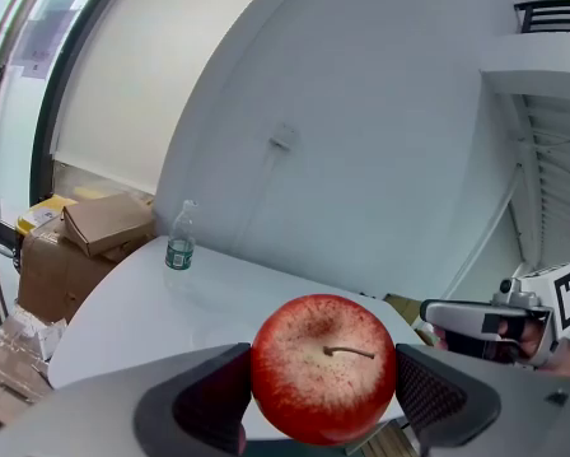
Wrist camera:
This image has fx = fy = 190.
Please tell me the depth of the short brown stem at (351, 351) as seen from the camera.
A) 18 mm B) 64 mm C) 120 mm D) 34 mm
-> B
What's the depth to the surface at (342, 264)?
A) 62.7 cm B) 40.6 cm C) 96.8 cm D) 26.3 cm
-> C
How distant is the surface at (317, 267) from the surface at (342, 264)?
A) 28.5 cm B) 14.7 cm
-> B
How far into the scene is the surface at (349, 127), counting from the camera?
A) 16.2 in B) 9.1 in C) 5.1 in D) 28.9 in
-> D
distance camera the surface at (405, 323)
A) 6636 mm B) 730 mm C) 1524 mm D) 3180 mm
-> B
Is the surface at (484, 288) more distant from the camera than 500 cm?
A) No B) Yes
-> A
